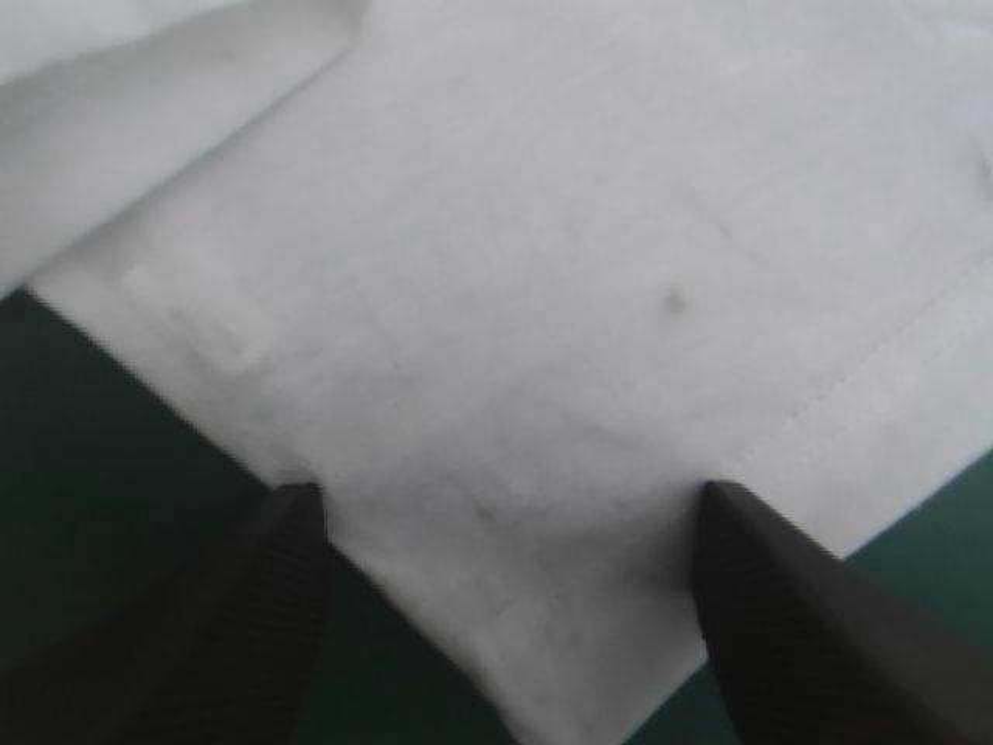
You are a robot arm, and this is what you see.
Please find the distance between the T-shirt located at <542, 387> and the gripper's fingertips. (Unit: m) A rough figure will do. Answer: Roughly 0.03 m.
